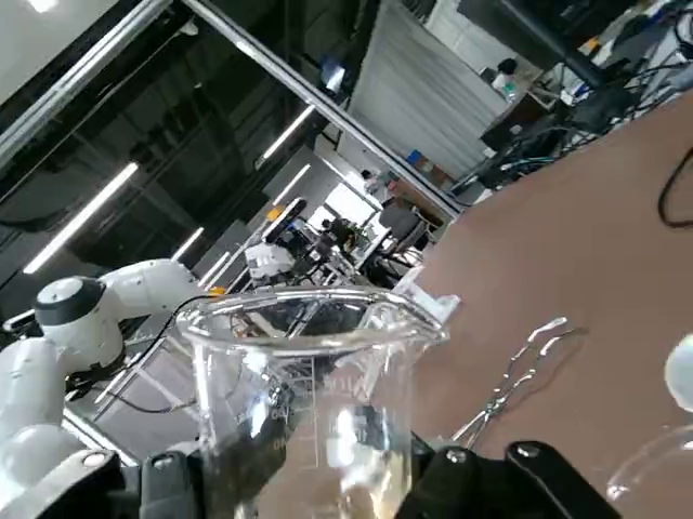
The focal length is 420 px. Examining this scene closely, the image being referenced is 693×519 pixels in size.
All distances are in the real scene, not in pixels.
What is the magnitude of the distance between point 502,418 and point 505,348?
0.361ft

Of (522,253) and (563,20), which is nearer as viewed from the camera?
(522,253)

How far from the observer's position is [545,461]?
0.341 feet

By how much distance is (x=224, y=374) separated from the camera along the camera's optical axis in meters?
0.110

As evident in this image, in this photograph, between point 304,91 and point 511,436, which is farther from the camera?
point 304,91

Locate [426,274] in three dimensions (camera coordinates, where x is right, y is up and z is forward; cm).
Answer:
(20.8, -3.4, 111.9)

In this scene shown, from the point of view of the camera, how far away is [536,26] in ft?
3.042

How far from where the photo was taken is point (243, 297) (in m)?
0.164

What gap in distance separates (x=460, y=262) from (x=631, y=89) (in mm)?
446

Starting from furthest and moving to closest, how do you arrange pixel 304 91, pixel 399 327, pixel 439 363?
1. pixel 304 91
2. pixel 439 363
3. pixel 399 327

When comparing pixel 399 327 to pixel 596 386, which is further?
pixel 596 386

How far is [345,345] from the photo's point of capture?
10.8 centimetres

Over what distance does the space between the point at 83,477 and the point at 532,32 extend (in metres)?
1.125

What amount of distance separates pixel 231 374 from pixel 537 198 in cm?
78.8

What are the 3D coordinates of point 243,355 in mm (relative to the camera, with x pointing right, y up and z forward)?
(-27, -24, 108)

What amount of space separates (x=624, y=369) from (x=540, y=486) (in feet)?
0.930

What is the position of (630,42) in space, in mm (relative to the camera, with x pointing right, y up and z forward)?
(680, 527, 1002)

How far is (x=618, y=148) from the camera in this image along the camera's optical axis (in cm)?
62.5

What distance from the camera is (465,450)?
0.374 ft

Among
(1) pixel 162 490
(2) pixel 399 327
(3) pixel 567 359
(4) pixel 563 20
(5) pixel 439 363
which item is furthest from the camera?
(4) pixel 563 20

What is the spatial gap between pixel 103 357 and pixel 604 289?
0.682m

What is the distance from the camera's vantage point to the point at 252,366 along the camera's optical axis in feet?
0.355

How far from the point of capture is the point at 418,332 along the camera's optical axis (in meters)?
0.124
